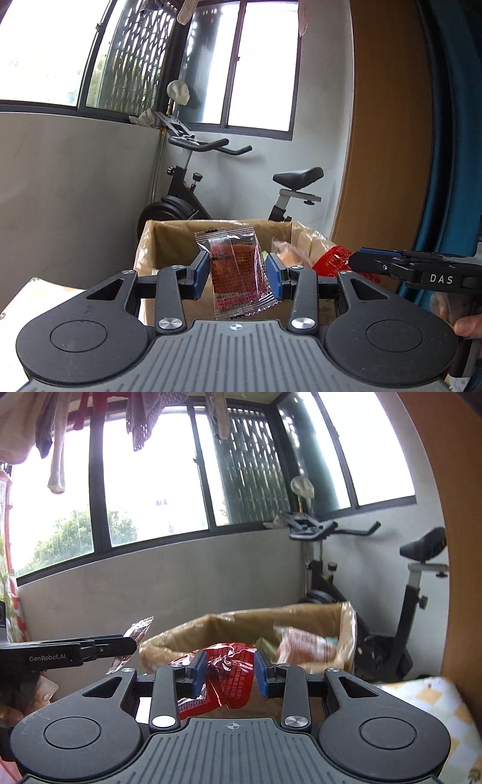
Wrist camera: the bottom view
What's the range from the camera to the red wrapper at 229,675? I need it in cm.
13.6 centimetres or so.
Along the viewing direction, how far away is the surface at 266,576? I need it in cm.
Maybe 148.7 centimetres.
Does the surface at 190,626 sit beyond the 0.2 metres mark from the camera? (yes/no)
yes
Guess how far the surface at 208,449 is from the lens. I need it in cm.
144.8 centimetres.
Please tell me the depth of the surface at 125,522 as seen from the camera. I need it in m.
I'd estimate 1.272 metres.
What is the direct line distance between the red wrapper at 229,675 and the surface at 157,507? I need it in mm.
Around 1456 millimetres, point to point.
